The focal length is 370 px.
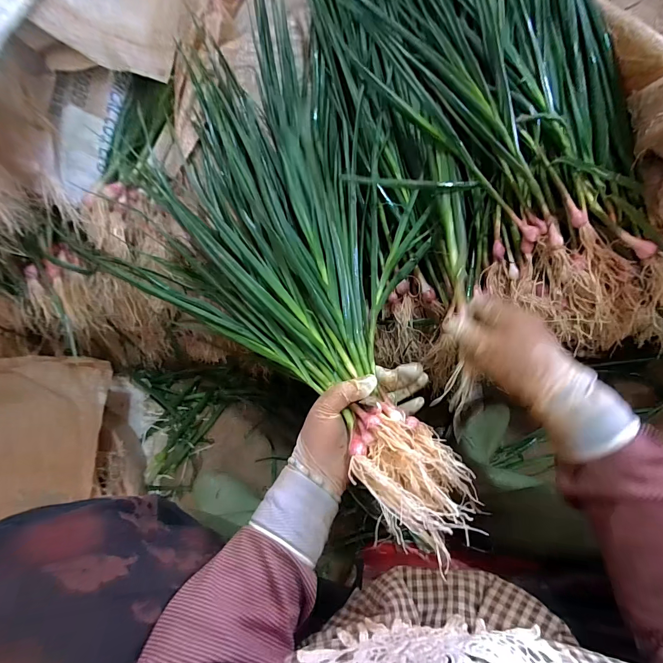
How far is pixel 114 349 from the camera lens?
659mm

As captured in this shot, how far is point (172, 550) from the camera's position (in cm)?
29.5

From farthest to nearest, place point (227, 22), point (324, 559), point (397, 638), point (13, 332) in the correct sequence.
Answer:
point (13, 332)
point (324, 559)
point (227, 22)
point (397, 638)

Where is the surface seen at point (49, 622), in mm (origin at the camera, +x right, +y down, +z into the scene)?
(-184, 192, 236)

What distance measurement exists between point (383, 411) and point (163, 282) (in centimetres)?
35.7

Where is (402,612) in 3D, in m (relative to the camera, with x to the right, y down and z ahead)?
(0.056, 0.220, 0.261)

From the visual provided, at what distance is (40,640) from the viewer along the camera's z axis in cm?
23.4

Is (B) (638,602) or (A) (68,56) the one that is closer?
(B) (638,602)

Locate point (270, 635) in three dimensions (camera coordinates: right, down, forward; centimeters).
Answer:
(-4.3, 22.1, 24.8)

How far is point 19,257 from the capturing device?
0.483 meters

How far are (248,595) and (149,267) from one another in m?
0.413

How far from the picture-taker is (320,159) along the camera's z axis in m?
0.449

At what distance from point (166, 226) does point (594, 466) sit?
519mm

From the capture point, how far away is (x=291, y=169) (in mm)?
465

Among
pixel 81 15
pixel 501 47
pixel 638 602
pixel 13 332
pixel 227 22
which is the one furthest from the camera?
pixel 13 332

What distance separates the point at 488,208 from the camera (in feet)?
1.314

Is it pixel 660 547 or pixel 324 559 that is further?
pixel 324 559

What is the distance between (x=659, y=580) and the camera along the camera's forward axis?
21.2 centimetres

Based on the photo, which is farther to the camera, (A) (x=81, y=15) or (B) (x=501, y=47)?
(A) (x=81, y=15)

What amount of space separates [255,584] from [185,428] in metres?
0.455

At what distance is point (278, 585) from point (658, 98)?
0.510 metres

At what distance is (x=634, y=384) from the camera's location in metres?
0.616

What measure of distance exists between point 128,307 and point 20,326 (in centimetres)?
24.4
